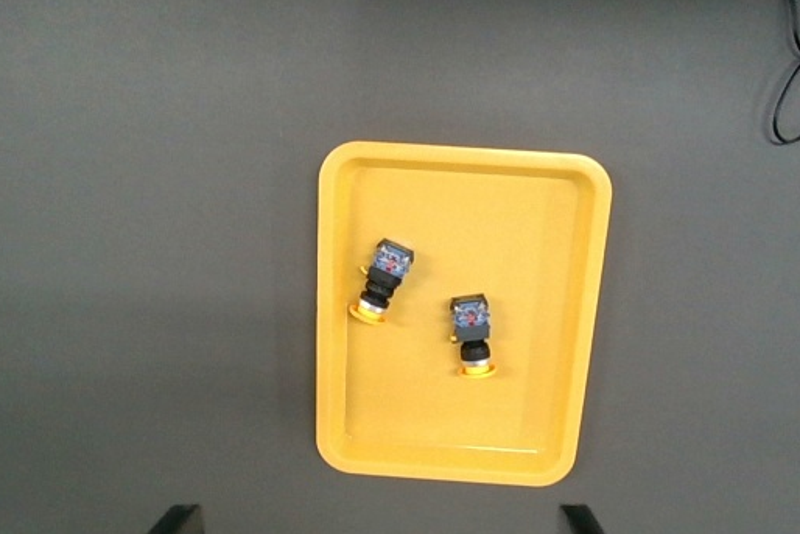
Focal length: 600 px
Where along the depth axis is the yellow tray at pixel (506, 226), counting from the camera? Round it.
Roughly 58 cm.
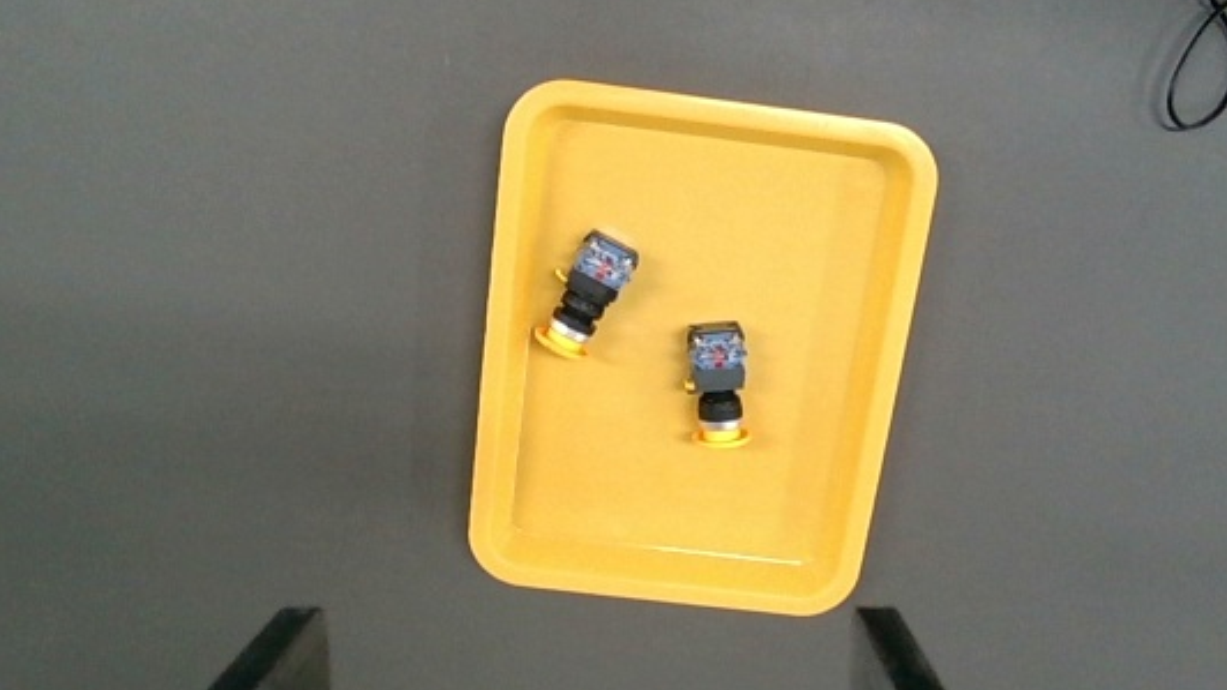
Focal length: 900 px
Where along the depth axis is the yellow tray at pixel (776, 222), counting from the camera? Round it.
Roughly 58 cm.
